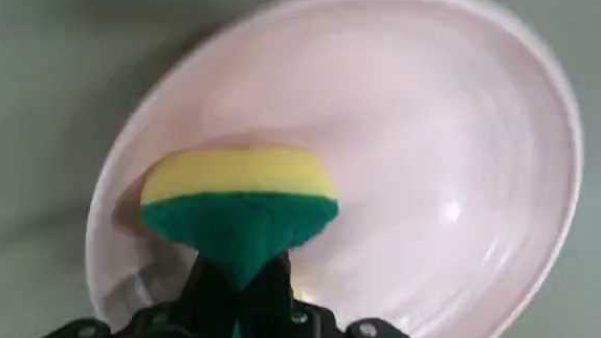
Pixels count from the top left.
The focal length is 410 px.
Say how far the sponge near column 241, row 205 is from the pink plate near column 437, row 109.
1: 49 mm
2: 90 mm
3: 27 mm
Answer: 2
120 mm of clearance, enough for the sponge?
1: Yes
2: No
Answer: 1
